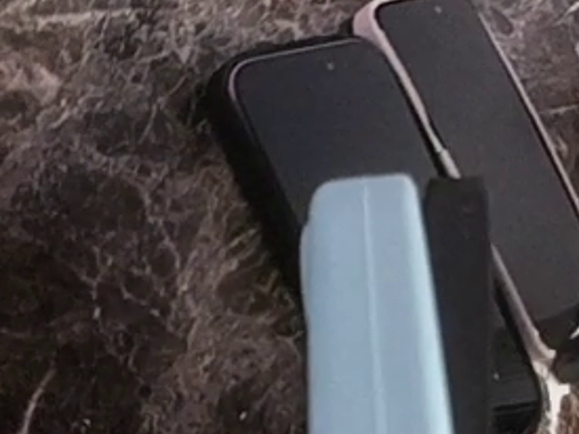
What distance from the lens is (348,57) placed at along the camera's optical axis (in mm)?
233

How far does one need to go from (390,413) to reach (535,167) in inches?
9.47

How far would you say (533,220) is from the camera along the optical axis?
0.269m

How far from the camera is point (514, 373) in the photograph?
233 mm

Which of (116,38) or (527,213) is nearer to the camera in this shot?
(116,38)

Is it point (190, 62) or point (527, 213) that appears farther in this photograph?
point (527, 213)

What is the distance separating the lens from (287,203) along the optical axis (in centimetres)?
19.7

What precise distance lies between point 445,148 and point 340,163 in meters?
0.053

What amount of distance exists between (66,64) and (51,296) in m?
0.062

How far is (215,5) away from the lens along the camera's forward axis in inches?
8.77

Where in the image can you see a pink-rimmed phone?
(491,161)

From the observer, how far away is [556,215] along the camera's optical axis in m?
0.282

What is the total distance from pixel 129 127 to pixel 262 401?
3.15 inches

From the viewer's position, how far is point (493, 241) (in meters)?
0.248

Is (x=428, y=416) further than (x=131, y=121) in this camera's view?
No

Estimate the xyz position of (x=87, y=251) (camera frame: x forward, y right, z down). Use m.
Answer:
(0.171, -0.049, 0.008)

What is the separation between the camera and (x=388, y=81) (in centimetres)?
24.1

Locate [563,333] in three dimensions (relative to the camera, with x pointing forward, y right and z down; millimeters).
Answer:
(258, 104, 44)

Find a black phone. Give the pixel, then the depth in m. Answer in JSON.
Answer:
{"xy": [310, 123], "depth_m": 0.211}
